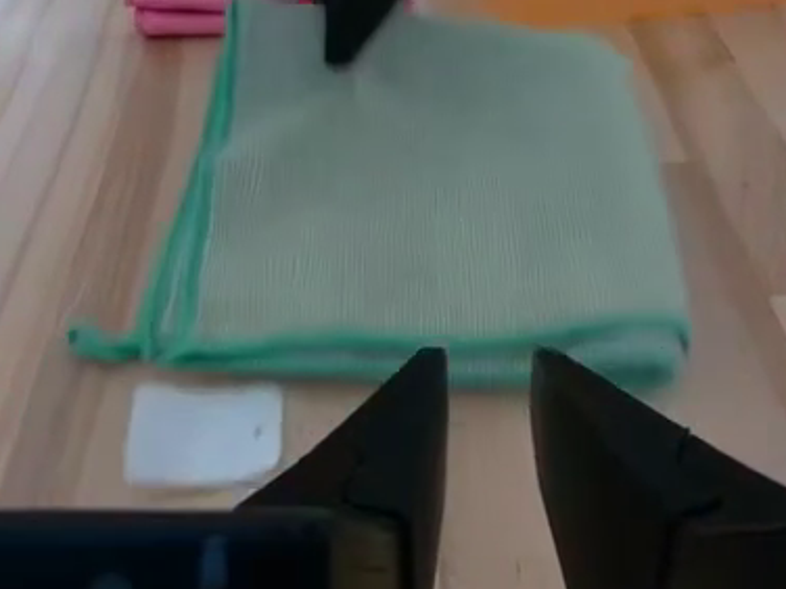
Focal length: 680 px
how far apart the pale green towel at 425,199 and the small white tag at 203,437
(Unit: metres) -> 0.122 metres
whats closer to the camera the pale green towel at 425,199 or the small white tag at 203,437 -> The small white tag
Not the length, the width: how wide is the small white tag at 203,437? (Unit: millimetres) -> 33 millimetres
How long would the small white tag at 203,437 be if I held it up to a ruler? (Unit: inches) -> 2.0 inches
